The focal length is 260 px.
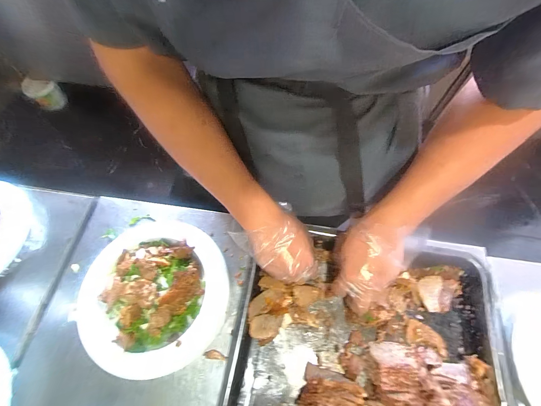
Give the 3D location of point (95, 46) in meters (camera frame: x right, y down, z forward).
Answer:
(-0.187, -0.167, 0.272)

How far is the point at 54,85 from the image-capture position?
1.438m

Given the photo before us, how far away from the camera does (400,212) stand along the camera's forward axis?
33.1 cm

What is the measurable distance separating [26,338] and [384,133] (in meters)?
0.642

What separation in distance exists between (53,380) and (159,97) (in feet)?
1.549

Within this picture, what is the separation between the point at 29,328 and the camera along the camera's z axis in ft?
1.420

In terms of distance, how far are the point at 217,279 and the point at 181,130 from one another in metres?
0.255

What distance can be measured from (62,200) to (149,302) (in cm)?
32.4

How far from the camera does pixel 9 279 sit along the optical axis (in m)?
0.451

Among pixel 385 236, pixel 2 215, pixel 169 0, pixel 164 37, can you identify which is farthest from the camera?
pixel 2 215

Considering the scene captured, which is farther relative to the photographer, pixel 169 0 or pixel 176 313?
pixel 176 313

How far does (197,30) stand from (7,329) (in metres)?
0.550

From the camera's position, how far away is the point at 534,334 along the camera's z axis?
40.9 centimetres

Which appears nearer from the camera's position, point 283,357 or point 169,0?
point 169,0

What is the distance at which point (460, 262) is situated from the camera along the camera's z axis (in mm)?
446

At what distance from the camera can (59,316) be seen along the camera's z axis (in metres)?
0.449

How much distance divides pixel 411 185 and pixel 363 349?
0.920 ft

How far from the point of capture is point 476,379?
0.369 meters

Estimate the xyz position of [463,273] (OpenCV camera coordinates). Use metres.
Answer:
(0.333, 0.122, 0.440)

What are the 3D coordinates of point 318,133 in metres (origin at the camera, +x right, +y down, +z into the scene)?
(0.059, -0.086, 0.317)

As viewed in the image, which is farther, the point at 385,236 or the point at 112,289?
the point at 112,289

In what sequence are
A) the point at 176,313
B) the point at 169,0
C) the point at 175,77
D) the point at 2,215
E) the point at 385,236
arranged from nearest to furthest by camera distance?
the point at 169,0, the point at 175,77, the point at 385,236, the point at 176,313, the point at 2,215

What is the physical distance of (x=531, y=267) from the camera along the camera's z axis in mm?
474
